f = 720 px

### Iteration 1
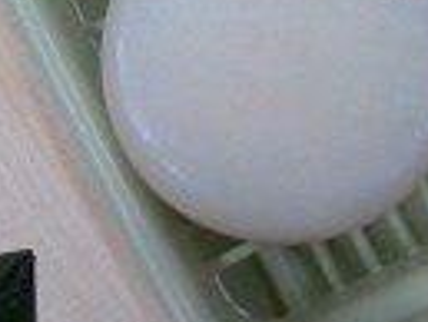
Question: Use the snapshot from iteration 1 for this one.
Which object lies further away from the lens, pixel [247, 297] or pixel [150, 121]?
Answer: Pixel [247, 297]


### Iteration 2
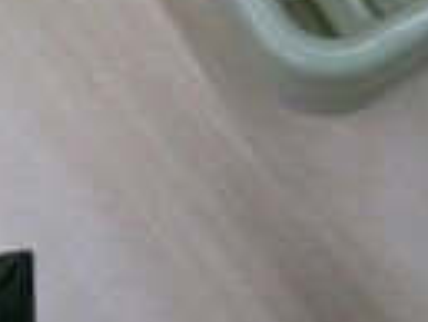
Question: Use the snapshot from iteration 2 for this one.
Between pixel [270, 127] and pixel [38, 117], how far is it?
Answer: Approx. 0.058 m

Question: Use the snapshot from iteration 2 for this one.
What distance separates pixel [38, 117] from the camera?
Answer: Approx. 0.184 m

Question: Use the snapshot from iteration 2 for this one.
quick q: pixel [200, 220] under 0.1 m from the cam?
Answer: No

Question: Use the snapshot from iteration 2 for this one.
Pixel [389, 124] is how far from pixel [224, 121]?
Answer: Approx. 0.040 m

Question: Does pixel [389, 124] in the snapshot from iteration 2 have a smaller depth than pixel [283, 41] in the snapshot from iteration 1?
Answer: No

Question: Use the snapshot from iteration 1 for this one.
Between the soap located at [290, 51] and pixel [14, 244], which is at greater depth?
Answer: Pixel [14, 244]

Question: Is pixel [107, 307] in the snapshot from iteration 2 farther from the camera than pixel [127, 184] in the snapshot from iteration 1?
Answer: Yes

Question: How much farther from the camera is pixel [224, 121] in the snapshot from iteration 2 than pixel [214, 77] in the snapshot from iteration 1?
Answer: 0.054 m

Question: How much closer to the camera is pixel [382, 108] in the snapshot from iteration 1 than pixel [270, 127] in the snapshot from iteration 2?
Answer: 0.054 m

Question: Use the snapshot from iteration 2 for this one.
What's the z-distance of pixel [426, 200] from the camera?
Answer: Approx. 0.173 m

